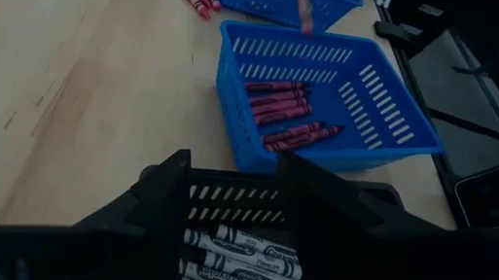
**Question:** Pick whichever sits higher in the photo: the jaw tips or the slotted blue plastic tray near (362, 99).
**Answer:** The slotted blue plastic tray near (362, 99).

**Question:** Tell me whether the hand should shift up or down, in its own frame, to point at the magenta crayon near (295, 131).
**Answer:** down

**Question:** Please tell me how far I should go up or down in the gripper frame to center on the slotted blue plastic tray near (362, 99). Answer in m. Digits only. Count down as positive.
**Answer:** 0.033

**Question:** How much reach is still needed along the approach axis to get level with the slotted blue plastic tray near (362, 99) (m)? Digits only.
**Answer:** 0.177

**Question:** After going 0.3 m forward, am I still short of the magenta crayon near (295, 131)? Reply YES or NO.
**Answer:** NO.

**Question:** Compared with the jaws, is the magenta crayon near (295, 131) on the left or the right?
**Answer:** right

